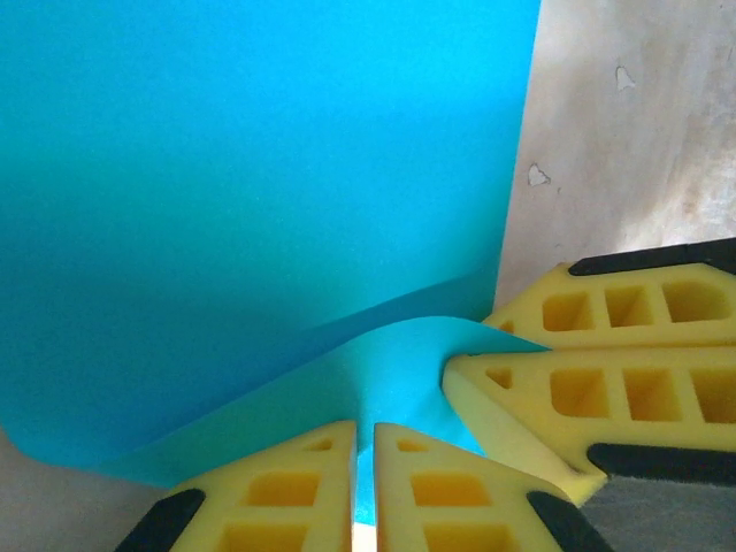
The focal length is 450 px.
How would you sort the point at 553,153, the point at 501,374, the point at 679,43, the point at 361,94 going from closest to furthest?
1. the point at 361,94
2. the point at 501,374
3. the point at 553,153
4. the point at 679,43

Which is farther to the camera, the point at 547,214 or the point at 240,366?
the point at 547,214

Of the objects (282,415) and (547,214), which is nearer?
(282,415)

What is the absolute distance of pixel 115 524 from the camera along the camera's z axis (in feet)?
0.215

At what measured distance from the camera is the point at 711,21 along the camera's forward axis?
0.174m

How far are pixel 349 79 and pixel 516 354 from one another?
6.7 cm

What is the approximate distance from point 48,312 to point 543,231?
118 mm

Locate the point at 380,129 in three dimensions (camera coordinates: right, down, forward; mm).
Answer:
(3, -26, 79)

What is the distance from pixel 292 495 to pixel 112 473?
27 millimetres

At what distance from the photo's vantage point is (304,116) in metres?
0.069

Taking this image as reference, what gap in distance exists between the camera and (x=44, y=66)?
47 mm

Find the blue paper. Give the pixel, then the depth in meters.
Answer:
[253, 173], 0.066 meters

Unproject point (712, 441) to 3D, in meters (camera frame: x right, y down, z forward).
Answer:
(0.057, 0.026, 0.073)

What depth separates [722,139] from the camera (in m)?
0.230

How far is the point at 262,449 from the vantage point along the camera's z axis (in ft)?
0.258

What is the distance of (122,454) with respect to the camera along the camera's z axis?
63 millimetres

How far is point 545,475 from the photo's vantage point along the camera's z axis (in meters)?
0.085

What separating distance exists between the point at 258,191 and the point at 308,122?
0.044 ft
